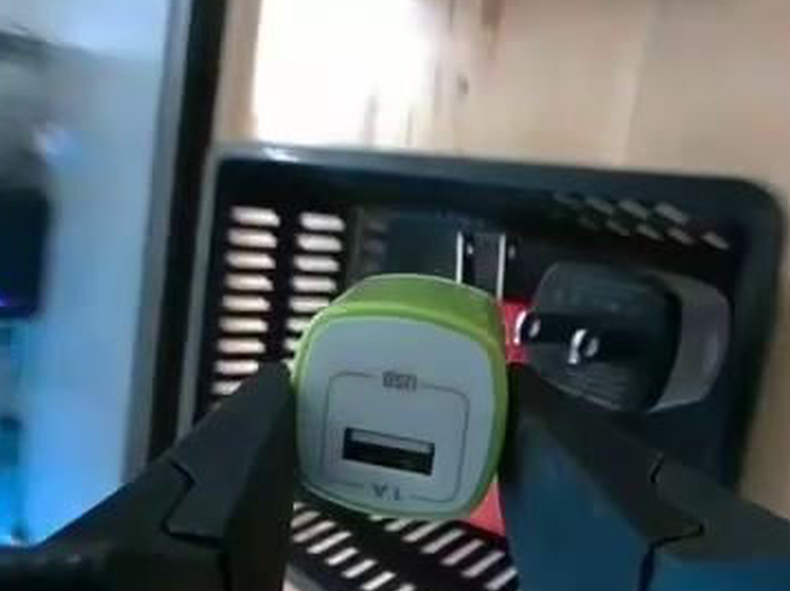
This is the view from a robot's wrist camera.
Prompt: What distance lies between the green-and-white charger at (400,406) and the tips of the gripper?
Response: About 1.7 centimetres from the green-and-white charger at (400,406).

